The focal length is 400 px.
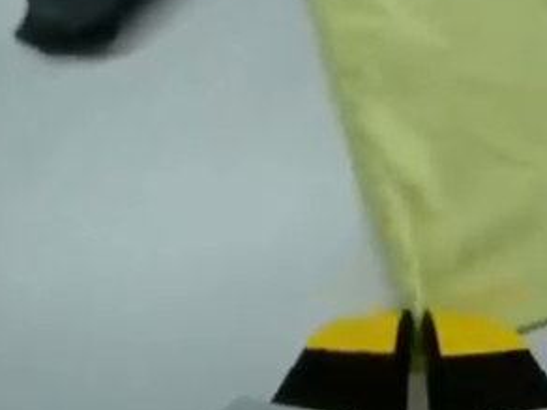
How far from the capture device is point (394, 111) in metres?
0.142

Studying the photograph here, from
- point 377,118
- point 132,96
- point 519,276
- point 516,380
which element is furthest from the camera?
point 132,96

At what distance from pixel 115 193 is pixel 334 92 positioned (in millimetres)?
100

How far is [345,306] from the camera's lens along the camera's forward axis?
4.99 inches

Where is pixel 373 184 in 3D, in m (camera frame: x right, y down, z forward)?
(0.035, -0.007, 0.136)

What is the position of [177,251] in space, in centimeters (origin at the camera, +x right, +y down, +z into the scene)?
(-3.7, 1.8, 14.5)

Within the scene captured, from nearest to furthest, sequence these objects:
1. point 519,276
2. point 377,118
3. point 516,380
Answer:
point 516,380 → point 519,276 → point 377,118

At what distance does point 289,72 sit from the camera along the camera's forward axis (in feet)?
0.529

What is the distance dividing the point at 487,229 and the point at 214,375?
0.107 metres

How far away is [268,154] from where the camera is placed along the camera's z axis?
150 mm

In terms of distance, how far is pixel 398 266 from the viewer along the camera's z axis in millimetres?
125

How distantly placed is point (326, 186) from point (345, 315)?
0.046m

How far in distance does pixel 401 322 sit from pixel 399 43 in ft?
0.370

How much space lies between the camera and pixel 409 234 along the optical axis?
12.7cm

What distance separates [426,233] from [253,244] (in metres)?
0.059

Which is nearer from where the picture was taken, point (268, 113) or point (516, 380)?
point (516, 380)

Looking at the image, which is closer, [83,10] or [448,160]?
[448,160]

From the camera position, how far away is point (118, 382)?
133 millimetres

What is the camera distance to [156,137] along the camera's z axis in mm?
163

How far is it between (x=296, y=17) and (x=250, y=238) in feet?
0.340

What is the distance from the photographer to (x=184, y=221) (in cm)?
14.8

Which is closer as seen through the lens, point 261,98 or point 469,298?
point 469,298

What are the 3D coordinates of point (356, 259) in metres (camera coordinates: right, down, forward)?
(0.027, 0.018, 0.131)
